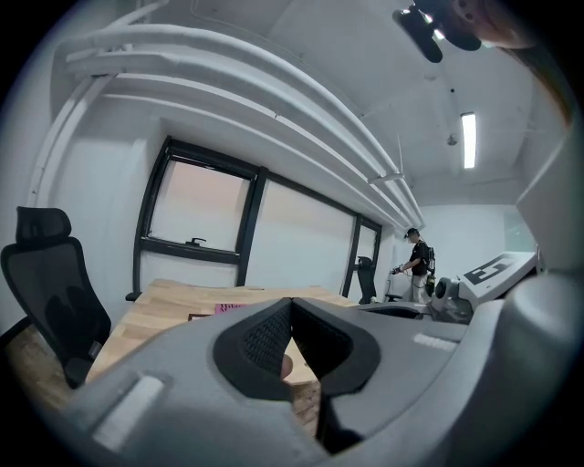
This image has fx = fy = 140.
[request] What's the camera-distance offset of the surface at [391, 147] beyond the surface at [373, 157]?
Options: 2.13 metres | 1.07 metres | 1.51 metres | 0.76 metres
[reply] 1.07 metres
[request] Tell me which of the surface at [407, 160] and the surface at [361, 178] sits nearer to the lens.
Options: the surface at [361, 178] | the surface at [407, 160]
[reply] the surface at [361, 178]
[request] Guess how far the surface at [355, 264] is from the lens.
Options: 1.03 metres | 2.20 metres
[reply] 2.20 metres
